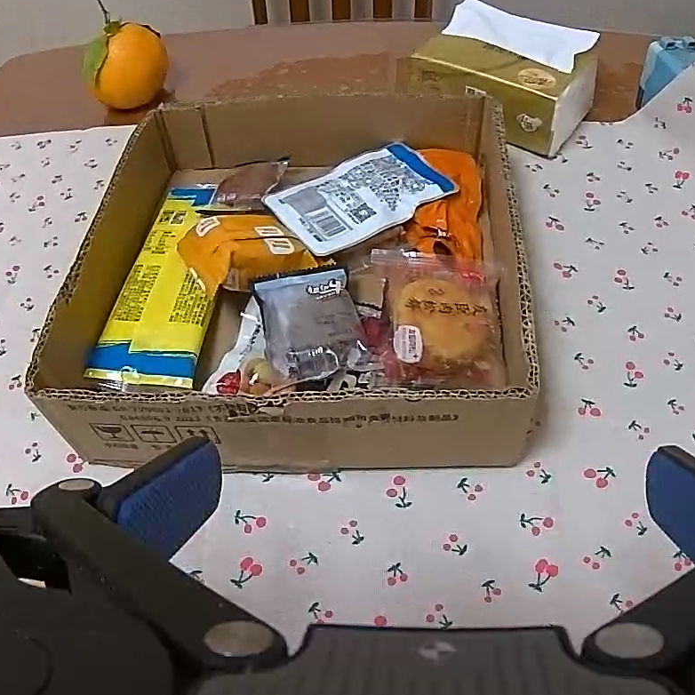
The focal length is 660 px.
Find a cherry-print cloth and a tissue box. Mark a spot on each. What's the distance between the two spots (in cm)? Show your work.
Cherry-print cloth: at (678, 323), depth ~ 41.6 cm
Tissue box: at (545, 103), depth ~ 48.2 cm
Difference across the image ~ 18.1 cm
Depth difference = 48.2 - 41.6 = 6.6 cm
Total distance = sqrt(difference across the image**2 + depth difference**2) = sqrt(18.1**2 + 6.6**2) = 19.3 cm
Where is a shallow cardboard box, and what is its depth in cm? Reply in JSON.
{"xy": [317, 428], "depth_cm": 30.3}
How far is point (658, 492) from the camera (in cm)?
12.6
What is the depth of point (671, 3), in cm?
127.2
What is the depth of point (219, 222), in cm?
38.4
